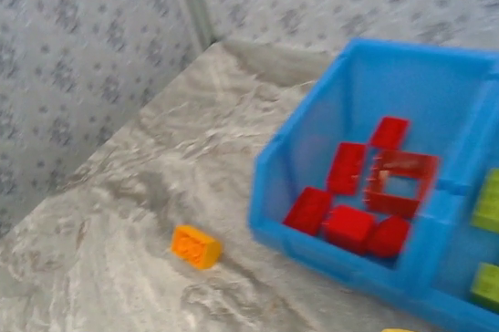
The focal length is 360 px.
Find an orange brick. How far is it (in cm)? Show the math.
Location: (192, 245)
Opposite edges: (173, 235), (217, 259)
Apparent size = √((217 - 173)² + (259 - 235)²) = 50 px
Actual size ≈ 5.6 cm
Depth = focal length × actual size / apparent size = 360 × 5.6 / 50 = 40.3 cm
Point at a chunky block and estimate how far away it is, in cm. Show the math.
Location: (348, 225)
Opposite edges: (325, 220), (368, 235)
Apparent size = √((368 - 325)² + (235 - 220)²) = 46 px
Actual size ≈ 4.3 cm
Depth = focal length × actual size / apparent size = 360 × 4.3 / 46 = 33.7 cm
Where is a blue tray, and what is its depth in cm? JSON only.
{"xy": [462, 98], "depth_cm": 35.6}
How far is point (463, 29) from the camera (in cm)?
45.8
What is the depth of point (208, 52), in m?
0.677
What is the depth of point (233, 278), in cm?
38.0
